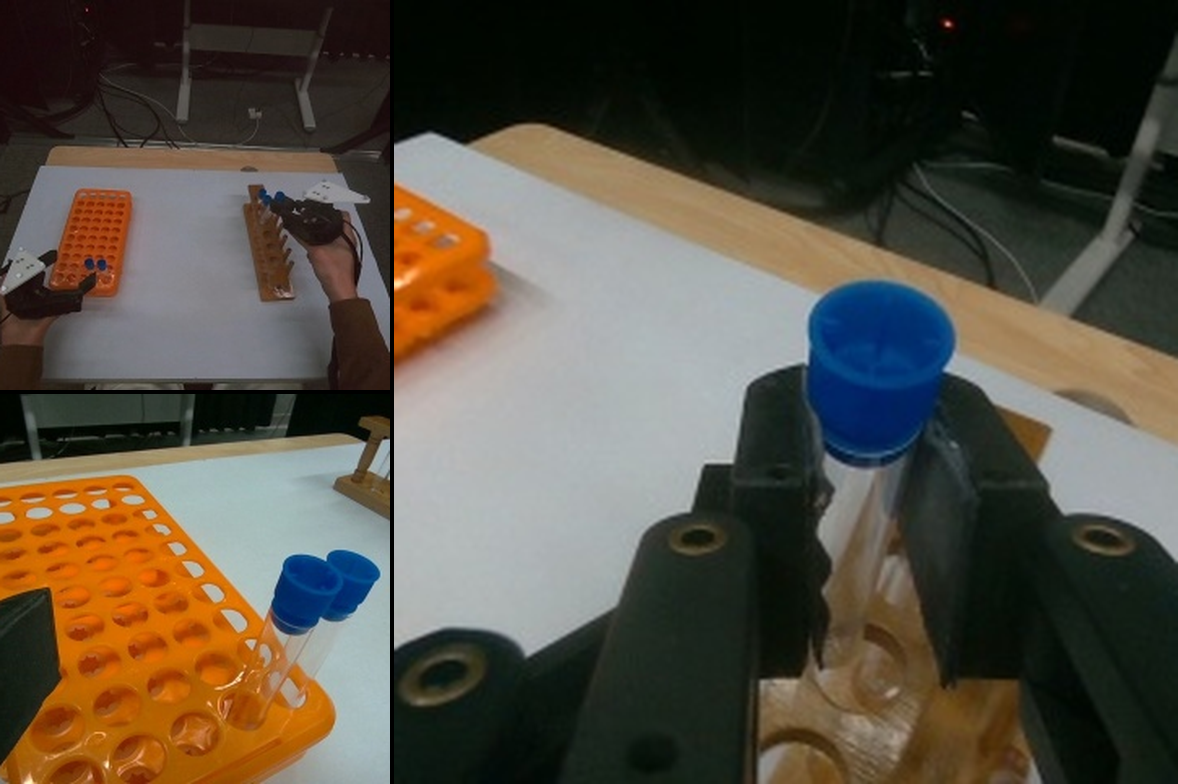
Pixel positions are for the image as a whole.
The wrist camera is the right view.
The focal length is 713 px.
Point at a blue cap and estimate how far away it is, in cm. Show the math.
Position in the image: (882, 367)
Opposite edges: (880, 282), (880, 461)
Size in the image = 461 − 282 = 179 px
Physical size ≈ 1.9 cm
Depth = focal length × physical size / size in the image = 713 × 1.9 / 179 = 7.6 cm
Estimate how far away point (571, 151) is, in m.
0.608
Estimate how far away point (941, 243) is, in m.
1.682
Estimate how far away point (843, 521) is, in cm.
8.6
